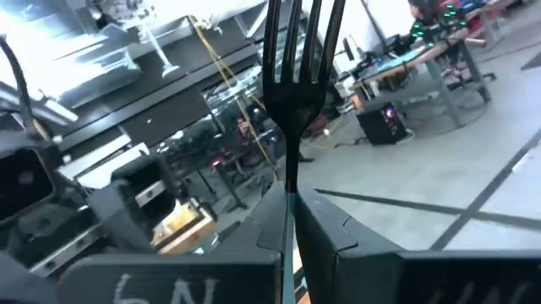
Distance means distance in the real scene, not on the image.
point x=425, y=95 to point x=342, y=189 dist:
143 cm
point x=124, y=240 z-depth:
18 cm
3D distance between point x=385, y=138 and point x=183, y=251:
290 cm
